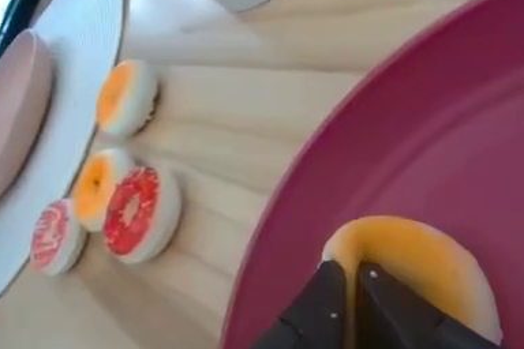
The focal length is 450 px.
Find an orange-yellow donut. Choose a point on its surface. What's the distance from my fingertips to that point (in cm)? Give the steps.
Where the fingertips would meet: at (354, 282), depth ≈ 10.9 cm
Orange-yellow donut: at (109, 164), depth ≈ 24.6 cm
Ahead = object depth − fingertip depth = 24.6 − 10.9 = 13.7 cm
Right of the fingertips ≈ -12.2 cm
Down from the fingertips ≈ -4.2 cm
Straight-line distance = √(ahead² + right² + down²) = √(13.7² + (-12.2)² + (-4.2)²) = 18.8 cm
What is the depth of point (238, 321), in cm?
15.0
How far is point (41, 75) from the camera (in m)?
0.389
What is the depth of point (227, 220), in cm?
19.2
